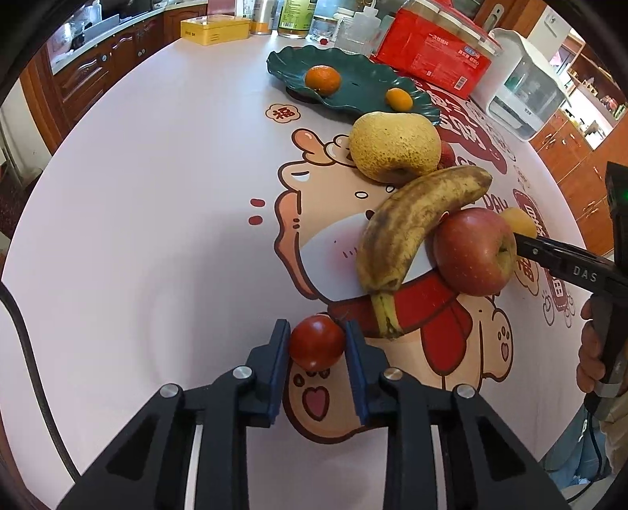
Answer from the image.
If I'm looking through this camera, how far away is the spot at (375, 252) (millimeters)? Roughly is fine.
134
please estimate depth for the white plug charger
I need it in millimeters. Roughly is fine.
Not in view
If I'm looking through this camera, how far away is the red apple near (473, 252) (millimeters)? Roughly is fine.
128
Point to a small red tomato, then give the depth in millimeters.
(317, 343), 102 millimeters
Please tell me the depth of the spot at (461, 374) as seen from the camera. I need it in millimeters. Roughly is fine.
138
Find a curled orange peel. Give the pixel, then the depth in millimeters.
No curled orange peel in this image
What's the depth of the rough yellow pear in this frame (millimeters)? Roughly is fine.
147
